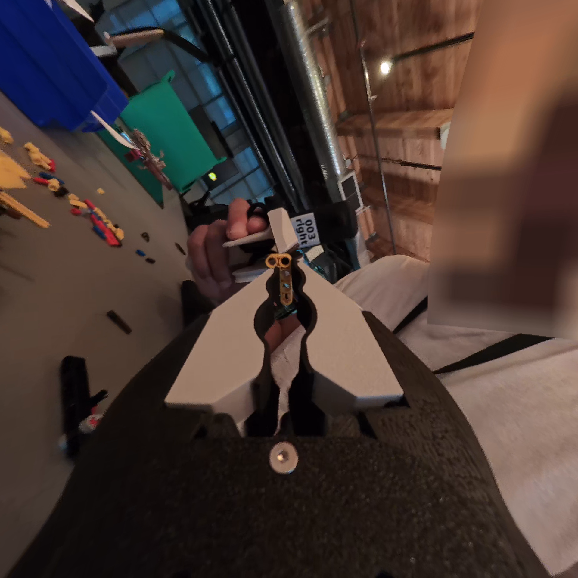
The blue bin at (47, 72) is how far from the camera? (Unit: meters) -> Somewhere near 0.275 meters.
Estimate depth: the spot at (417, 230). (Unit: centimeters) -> It's 403.7 centimeters away.
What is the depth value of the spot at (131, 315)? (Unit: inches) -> Roughly 9.1 inches from the viewpoint.
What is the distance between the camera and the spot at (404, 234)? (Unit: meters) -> Maybe 4.454 meters.
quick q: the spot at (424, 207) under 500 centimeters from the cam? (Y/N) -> Y
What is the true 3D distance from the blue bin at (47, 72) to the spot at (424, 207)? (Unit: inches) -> Roughly 163.6 inches.
